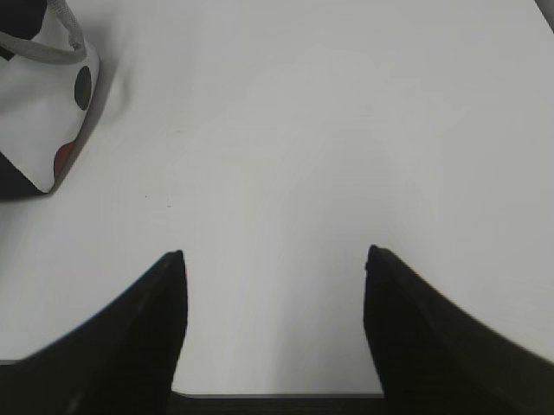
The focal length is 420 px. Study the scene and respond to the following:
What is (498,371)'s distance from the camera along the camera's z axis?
2.59 inches

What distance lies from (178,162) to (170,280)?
342mm

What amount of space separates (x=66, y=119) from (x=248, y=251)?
23.0 centimetres

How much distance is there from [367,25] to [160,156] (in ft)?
0.988

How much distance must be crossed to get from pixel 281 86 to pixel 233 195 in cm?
15.4

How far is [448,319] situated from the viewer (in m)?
0.083

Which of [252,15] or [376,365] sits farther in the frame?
[252,15]

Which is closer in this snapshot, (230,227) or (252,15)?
(230,227)

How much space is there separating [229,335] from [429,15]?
44.7 cm

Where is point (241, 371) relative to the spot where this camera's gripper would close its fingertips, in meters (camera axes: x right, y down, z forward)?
(-0.026, 0.107, 0.193)

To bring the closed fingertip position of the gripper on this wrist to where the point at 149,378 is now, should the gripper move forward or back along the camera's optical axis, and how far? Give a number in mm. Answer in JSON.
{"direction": "back", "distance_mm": 32}

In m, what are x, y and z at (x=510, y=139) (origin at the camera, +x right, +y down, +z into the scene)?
(0.222, -0.050, 0.411)

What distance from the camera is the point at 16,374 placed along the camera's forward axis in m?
0.066

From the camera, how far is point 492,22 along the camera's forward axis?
512mm

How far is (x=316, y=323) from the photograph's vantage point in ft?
1.077

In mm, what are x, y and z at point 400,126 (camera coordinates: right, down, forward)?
(123, -66, 433)

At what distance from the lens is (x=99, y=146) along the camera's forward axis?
1.490 ft

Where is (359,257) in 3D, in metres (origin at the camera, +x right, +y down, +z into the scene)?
(0.067, 0.055, 0.356)

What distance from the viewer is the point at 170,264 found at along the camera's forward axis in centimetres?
10.6

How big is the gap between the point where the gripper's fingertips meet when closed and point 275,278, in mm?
235

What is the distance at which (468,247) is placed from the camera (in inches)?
13.87

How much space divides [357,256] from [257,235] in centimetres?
8.8

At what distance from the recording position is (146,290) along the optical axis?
94 millimetres

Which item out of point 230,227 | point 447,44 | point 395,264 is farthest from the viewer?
point 447,44

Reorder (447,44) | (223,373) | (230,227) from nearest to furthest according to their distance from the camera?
1. (223,373)
2. (230,227)
3. (447,44)

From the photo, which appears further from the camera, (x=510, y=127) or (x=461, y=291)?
(x=510, y=127)

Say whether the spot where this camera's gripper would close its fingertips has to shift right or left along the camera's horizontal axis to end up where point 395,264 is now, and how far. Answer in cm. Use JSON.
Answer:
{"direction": "right", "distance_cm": 3.1}
